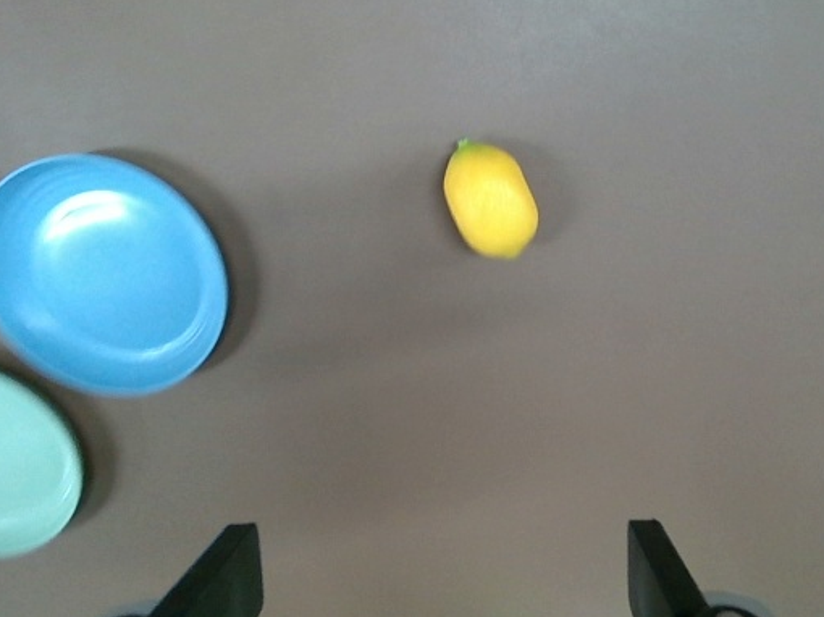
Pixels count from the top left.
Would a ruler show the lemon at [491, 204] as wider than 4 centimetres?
Yes.
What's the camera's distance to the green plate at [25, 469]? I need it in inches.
22.2
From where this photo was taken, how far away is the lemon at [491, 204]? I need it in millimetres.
448
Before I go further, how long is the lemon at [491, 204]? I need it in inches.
3.7
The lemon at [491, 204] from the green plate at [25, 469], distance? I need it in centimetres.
49.4
